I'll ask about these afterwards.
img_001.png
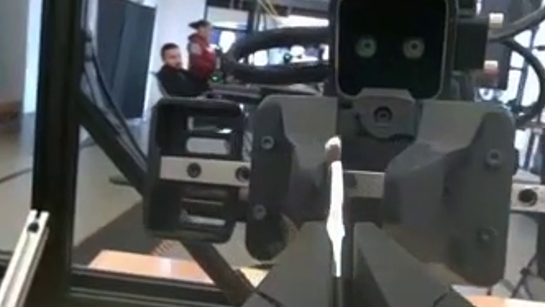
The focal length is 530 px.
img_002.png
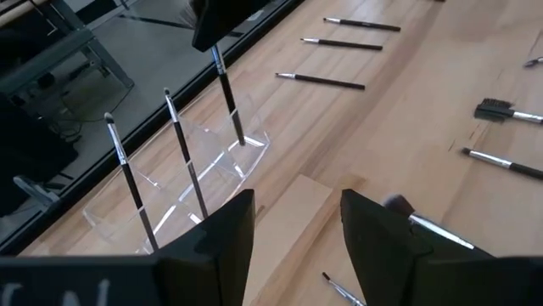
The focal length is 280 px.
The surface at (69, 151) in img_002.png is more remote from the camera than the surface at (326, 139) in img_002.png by 1733 mm.
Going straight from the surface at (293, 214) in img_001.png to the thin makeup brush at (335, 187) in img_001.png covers 58 mm.
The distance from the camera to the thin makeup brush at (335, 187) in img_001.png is 128 mm.
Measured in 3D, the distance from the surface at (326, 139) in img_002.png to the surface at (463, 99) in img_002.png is 153 mm.
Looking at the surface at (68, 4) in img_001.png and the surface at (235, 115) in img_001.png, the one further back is the surface at (68, 4) in img_001.png.
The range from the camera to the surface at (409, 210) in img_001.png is 176 mm.
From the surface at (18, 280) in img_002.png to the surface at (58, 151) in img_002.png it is 2489 mm.
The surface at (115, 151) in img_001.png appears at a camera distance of 544 mm.
